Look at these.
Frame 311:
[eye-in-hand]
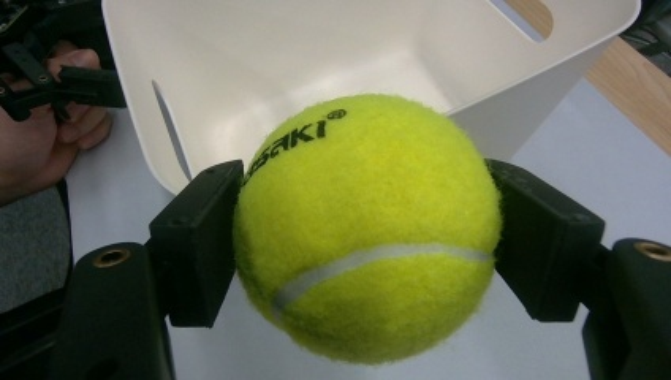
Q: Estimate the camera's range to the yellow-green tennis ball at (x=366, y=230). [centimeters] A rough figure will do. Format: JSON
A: {"result_cm": 7}
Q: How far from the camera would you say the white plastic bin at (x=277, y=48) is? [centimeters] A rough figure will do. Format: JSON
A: {"result_cm": 30}
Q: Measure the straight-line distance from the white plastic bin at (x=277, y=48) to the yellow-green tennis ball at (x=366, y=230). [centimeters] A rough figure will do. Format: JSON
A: {"result_cm": 27}
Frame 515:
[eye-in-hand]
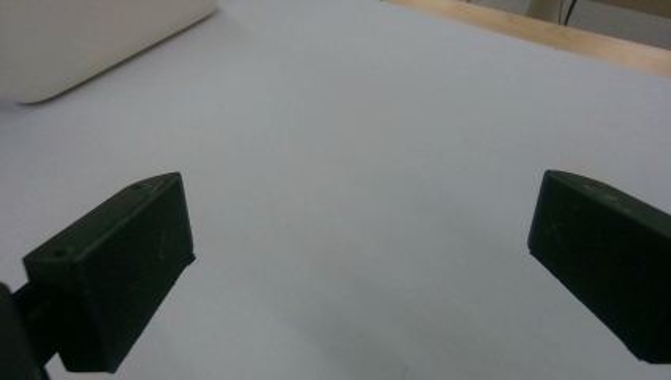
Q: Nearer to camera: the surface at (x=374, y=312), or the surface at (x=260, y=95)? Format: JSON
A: {"result": "surface at (x=374, y=312)"}
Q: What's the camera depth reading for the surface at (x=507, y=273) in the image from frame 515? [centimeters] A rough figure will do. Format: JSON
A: {"result_cm": 19}
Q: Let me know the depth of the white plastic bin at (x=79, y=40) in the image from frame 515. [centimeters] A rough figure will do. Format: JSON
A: {"result_cm": 30}
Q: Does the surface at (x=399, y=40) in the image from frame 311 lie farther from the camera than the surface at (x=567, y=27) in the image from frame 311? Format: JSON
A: {"result": true}
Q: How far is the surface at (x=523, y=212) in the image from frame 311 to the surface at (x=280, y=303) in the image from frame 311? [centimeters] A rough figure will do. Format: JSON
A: {"result_cm": 6}
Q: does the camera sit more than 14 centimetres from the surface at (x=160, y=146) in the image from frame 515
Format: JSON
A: {"result": true}
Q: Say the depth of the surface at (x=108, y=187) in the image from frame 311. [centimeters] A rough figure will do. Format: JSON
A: {"result_cm": 31}
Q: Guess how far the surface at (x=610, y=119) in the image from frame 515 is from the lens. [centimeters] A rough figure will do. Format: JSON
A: {"result_cm": 26}
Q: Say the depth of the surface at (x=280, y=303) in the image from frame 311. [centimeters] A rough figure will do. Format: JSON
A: {"result_cm": 7}
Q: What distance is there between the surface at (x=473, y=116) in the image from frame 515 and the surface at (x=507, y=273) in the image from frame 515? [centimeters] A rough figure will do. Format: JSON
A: {"result_cm": 13}
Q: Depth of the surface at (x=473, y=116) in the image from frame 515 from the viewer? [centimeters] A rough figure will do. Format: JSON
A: {"result_cm": 27}
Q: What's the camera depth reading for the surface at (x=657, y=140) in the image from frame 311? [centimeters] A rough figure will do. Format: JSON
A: {"result_cm": 32}
